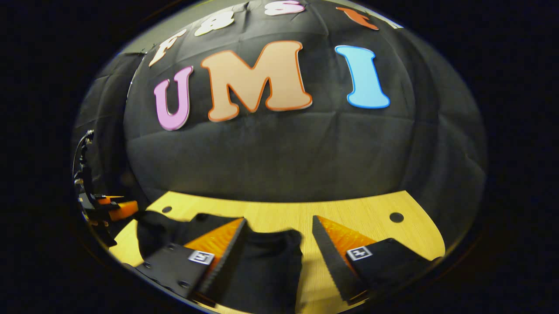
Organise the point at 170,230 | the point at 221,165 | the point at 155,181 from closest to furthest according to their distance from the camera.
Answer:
1. the point at 170,230
2. the point at 221,165
3. the point at 155,181

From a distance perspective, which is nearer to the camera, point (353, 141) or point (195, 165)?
point (353, 141)

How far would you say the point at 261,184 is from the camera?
536 millimetres

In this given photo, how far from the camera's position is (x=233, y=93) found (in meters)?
0.40

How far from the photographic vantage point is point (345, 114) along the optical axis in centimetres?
38.4

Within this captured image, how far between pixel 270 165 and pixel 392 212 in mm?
478

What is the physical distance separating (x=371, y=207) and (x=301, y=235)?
0.27m

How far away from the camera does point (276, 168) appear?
1.640 feet

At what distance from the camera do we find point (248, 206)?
51.1 centimetres

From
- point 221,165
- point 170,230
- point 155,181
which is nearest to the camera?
point 170,230

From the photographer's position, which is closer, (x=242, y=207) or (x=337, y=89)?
(x=337, y=89)

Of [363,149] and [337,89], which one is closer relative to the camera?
[337,89]

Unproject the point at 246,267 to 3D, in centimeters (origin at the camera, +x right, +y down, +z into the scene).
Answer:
(-6.7, 24.6, 24.4)

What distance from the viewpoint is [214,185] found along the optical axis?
0.57m

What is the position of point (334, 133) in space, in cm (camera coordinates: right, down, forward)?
(18.3, -13.5, 41.6)

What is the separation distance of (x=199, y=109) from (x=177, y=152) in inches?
9.66

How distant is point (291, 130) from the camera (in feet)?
1.44

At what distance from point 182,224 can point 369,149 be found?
70.2cm

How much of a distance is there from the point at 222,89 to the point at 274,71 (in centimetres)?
18.7

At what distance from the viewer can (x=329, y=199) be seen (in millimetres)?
510

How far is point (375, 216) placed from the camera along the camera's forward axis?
356 mm

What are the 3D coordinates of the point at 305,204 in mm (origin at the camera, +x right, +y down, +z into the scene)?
(103, 136, 488)

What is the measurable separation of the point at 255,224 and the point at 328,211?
240 millimetres
